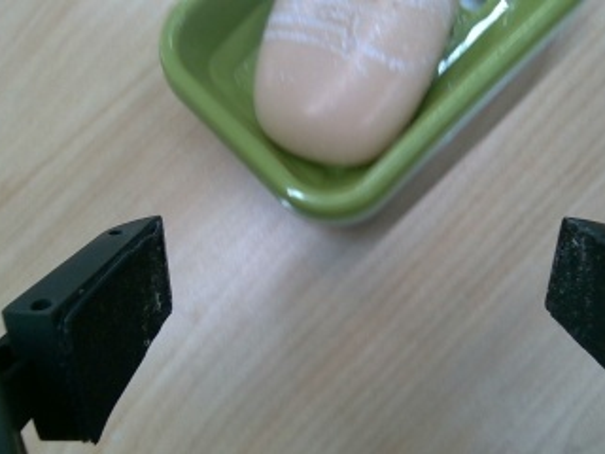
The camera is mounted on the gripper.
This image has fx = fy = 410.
the depth at the dish seen at (331, 193)?
12.0 centimeters
What's the distance from my viewpoint to the soap seen at (350, 86)?
12.4 centimeters
Which is nearer to us in this shot, the surface at (121, 286) or the surface at (14, 19)?
the surface at (121, 286)
What distance separates the surface at (604, 386) from the camera?
13.5 centimeters
I'd like the distance from the camera to the surface at (475, 417).
14.1 centimeters
Which sits closer to the camera, the surface at (207, 165) or the surface at (509, 350), in this frame?
the surface at (509, 350)
Check: the surface at (562, 377) nearer than 20 centimeters to camera? Write 1 for yes and 0 for no.
1
Judging from the image, how far is the dish seen at (331, 193) from the soap seen at (350, 86)?
3.4 centimeters
